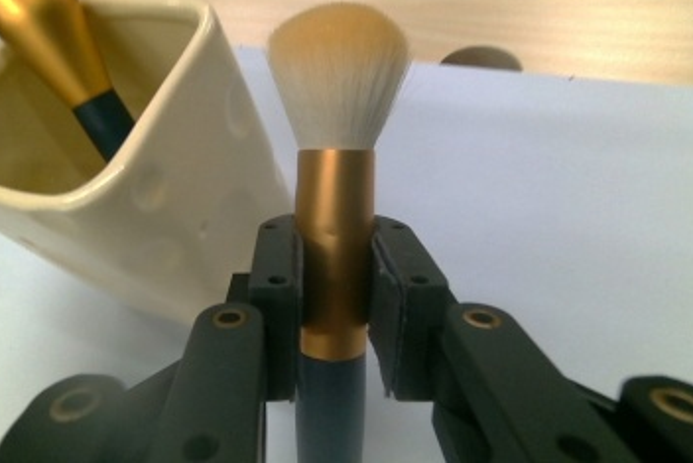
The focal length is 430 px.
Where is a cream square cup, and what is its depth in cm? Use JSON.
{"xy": [146, 221], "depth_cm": 11.6}
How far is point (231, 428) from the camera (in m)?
0.048
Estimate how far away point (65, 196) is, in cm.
10.1
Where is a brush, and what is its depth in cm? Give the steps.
Location: (36, 18)
Opposite edges: (37, 73), (88, 30)
Apparent size = sqrt((88 - 37)^2 + (73 - 30)^2) = 67 px
Real size ≈ 2.2 cm
Depth = focal length * real size / apparent size = 430 * 2.2 / 67 = 14.1 cm
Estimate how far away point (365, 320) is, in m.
0.084
